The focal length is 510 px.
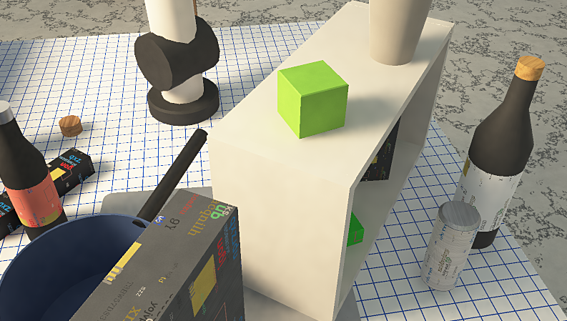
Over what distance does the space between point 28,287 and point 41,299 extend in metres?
0.037

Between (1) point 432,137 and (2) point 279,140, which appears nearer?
(2) point 279,140

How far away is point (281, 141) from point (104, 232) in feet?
0.949

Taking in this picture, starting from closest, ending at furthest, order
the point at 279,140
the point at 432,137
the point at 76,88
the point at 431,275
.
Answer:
the point at 279,140
the point at 431,275
the point at 432,137
the point at 76,88

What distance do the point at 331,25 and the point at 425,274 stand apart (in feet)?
1.291

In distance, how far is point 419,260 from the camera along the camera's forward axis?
762 millimetres

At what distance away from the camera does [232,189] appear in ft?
1.989

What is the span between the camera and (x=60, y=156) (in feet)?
2.854

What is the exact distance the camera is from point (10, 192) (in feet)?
2.322

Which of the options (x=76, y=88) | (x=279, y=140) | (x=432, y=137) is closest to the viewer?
(x=279, y=140)

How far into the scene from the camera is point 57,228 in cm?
65.0

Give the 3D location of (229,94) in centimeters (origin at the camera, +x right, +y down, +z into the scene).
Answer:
(-11.6, -14.1, 109.2)

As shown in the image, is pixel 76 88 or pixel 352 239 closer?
pixel 352 239

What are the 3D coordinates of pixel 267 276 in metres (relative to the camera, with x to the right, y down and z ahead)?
(-0.021, 0.153, 0.679)

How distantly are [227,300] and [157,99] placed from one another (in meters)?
0.637

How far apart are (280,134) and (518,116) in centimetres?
30.6

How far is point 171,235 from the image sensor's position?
0.396 m

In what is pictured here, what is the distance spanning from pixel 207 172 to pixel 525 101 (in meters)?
0.518

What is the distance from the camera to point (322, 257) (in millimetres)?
598

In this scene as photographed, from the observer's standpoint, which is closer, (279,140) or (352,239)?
(279,140)

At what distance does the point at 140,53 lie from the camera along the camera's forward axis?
949mm

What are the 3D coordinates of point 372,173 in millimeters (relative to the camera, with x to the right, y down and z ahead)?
(148, 21, 853)

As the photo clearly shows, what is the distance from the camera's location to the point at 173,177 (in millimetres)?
705
